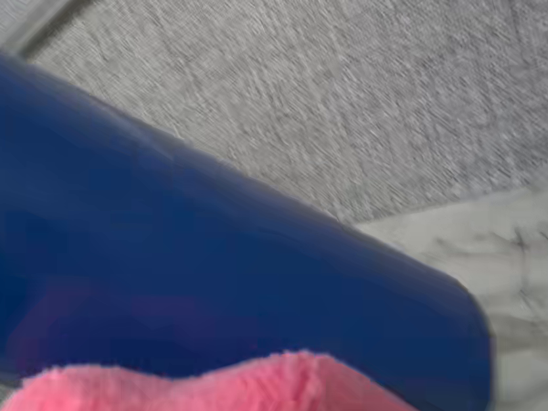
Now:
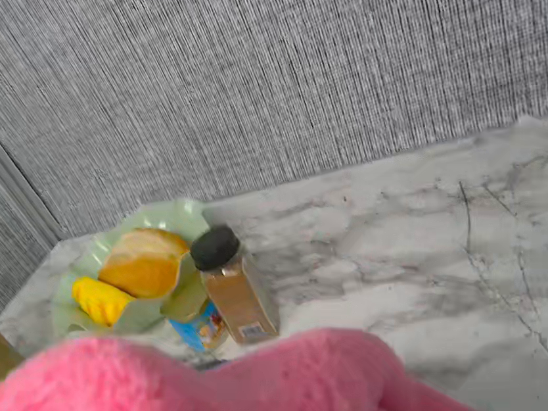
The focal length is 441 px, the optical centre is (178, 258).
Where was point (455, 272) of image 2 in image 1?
[510, 312]
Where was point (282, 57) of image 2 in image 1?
[336, 111]
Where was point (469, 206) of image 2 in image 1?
[526, 251]
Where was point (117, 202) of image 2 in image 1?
hidden
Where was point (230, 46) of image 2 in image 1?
[288, 100]
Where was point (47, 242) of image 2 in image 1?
hidden
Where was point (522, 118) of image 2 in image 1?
out of view
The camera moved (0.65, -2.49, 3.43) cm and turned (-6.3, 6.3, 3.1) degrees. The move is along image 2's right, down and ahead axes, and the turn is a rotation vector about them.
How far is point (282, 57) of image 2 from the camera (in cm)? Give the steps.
In image 1: (336, 111)
Lens distortion: small, but non-square pixels can throw off triangulation
Depth by eye ≈ 54.5 cm
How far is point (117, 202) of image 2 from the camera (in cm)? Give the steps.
In image 1: hidden, so can't triangulate
Depth by eye ≈ 84.4 cm
